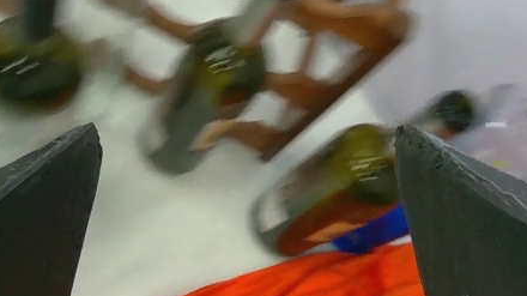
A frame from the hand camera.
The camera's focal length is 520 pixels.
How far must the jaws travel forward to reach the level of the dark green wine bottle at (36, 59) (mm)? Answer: Roughly 130mm.
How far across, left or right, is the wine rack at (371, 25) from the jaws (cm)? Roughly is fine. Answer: Should be 9cm right.
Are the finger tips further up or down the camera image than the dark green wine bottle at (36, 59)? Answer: In the camera image, the finger tips appear further down.
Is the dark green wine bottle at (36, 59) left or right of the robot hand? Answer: Easy: left.
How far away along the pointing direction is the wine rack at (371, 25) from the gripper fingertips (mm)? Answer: 197mm or so.
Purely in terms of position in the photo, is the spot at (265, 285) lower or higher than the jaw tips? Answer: The spot at (265, 285) is lower in the photo.
